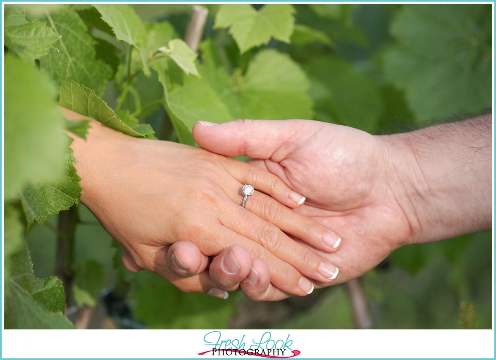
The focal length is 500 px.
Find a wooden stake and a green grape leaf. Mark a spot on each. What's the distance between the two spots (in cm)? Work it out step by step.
Wooden stake: at (196, 27), depth ≈ 36.9 cm
Green grape leaf: at (237, 92), depth ≈ 40.7 cm
Offset in the image plane ≈ 5.2 cm
Depth offset = 40.7 - 36.9 = 3.8 cm
Distance = √(offset in the image plane² + depth offset²) = √(5.2² + 3.8²) = 6.4 cm
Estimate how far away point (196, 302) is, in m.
0.414
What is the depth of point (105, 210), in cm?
29.9
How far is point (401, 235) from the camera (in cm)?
35.7
